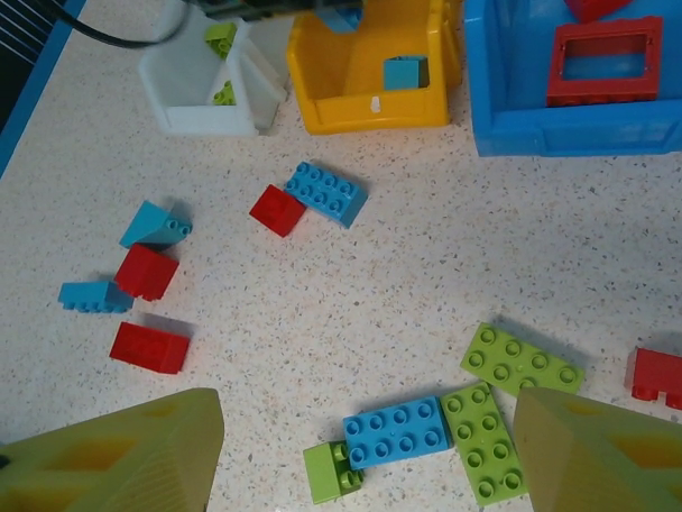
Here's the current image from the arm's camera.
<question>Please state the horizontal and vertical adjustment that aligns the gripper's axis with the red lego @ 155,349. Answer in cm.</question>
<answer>The in-plane displacement from the gripper axis to the red lego @ 155,349 amounts to 17.1 centimetres to the left and 16.1 centimetres down.</answer>
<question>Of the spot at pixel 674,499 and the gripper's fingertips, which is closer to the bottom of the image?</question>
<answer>The spot at pixel 674,499 is closer to the bottom edge than the gripper's fingertips.</answer>
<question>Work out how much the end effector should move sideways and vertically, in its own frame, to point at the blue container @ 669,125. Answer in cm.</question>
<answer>Go 16.8 centimetres to the right and 2.6 centimetres up.</answer>
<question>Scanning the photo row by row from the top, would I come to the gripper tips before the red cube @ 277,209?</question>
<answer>No.</answer>
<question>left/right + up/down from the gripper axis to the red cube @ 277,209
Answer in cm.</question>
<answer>The in-plane displacement from the gripper axis to the red cube @ 277,209 amounts to 7.1 centimetres to the left and 5.9 centimetres down.</answer>
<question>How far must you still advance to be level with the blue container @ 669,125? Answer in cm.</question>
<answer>17.8 centimetres or so.</answer>
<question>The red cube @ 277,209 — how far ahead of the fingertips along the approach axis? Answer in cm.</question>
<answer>Roughly 26.8 centimetres.</answer>
